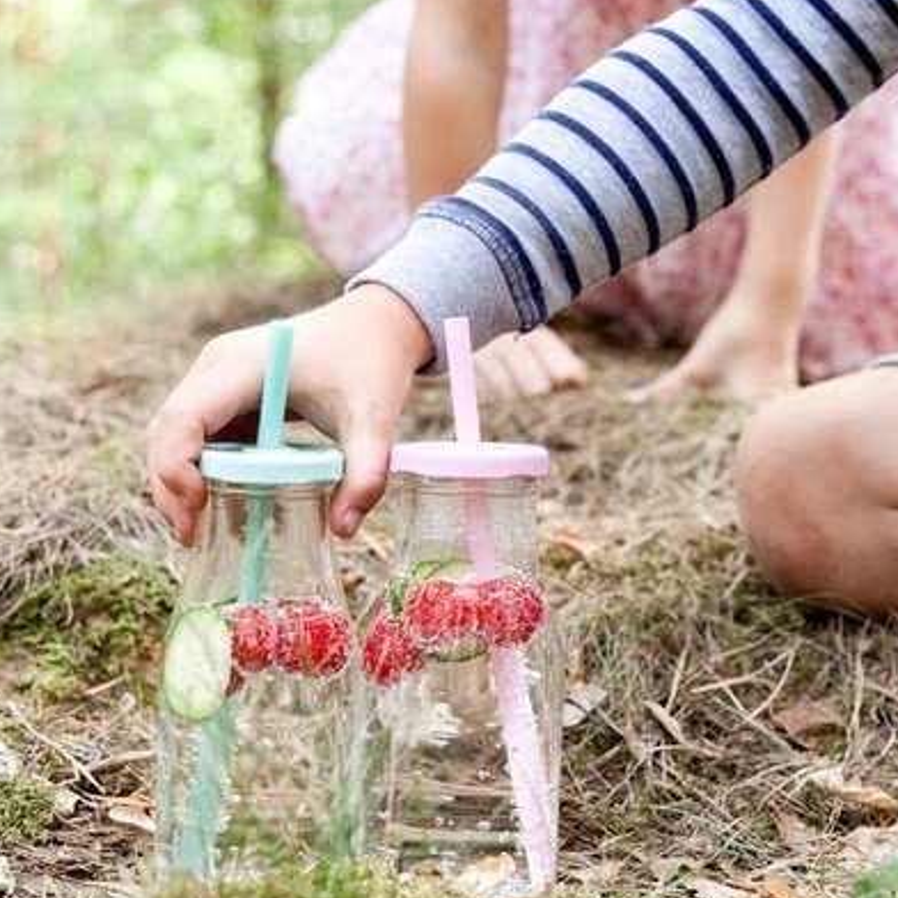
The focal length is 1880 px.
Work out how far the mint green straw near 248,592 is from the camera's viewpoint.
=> ~640 millimetres.
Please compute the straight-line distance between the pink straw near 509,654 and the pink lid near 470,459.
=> ~80 millimetres.
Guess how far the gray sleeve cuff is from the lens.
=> ~668 millimetres.
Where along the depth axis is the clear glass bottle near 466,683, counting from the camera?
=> ~673 millimetres.
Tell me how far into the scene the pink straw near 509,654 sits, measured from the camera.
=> ~656 millimetres.
